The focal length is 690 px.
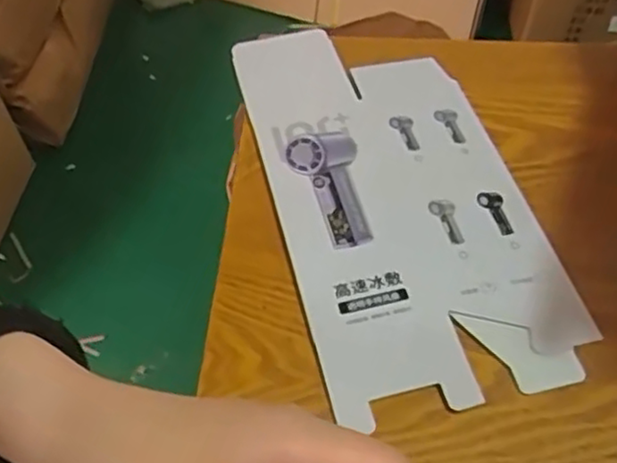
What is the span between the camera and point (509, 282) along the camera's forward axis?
35.4cm

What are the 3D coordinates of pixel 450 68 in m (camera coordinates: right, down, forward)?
(0.096, -0.111, 0.464)

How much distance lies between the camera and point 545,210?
0.39 meters

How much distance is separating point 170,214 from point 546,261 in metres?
1.17

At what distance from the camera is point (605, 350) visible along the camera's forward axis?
332 mm

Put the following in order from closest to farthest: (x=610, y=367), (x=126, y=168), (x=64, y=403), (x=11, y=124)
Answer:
(x=64, y=403)
(x=610, y=367)
(x=11, y=124)
(x=126, y=168)

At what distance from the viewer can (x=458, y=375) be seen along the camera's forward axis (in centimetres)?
32.3

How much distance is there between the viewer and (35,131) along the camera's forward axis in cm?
140.0

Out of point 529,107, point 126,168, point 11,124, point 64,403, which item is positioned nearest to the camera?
point 64,403

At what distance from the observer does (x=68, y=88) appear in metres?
1.53

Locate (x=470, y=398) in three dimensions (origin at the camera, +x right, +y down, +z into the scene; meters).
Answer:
(0.075, 0.077, 0.315)

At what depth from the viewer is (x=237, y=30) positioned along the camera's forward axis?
1.64 m

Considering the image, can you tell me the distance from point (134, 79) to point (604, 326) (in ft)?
4.61

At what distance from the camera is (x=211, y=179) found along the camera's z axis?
4.846 ft

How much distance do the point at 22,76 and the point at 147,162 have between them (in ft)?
0.99

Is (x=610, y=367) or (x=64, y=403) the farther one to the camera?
(x=610, y=367)

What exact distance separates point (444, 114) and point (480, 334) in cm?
15.4

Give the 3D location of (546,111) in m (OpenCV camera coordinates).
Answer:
(0.153, -0.078, 0.440)

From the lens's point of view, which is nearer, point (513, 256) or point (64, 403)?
point (64, 403)

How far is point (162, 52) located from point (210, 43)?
110mm

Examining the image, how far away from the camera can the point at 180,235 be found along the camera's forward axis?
144.2cm

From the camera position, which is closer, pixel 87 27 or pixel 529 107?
pixel 529 107

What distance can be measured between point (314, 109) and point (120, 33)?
1.31 m
